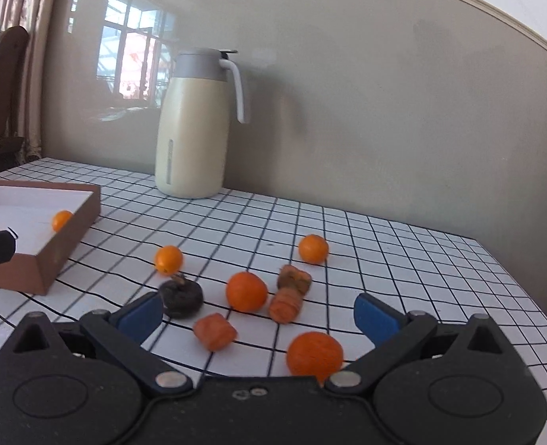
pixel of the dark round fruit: <180, 297>
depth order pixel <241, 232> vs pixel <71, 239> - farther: pixel <241, 232>
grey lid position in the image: <200, 66>
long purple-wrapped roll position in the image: not in this picture
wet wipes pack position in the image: not in this picture
